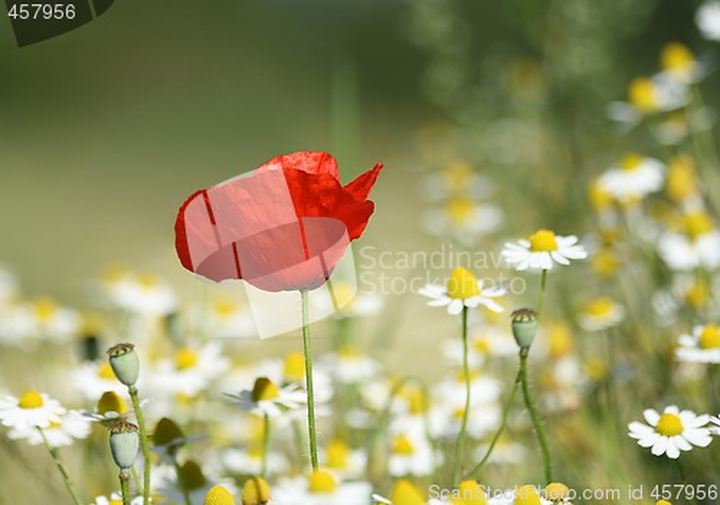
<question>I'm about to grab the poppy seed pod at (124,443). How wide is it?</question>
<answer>0.8 cm</answer>
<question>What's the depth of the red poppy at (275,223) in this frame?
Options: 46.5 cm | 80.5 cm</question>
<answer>46.5 cm</answer>
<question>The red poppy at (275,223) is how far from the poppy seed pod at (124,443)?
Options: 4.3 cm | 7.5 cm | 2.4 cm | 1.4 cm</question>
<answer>7.5 cm</answer>
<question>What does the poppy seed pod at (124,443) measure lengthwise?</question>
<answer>1.3 cm</answer>
